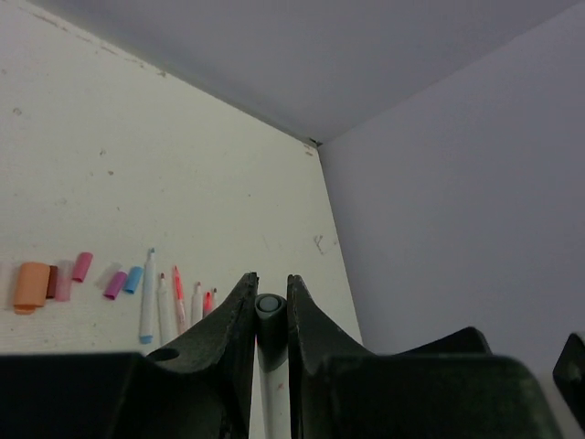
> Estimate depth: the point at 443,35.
Roughly 66.9cm from the viewpoint.
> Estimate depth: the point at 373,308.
Roughly 82.5cm from the viewpoint.
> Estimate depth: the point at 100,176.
Roughly 42.2cm from the viewpoint.
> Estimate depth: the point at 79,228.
Roughly 38.3cm from the viewpoint.
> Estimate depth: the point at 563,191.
Roughly 64.3cm from the viewpoint.
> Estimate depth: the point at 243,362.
Roughly 9.4cm from the viewpoint.
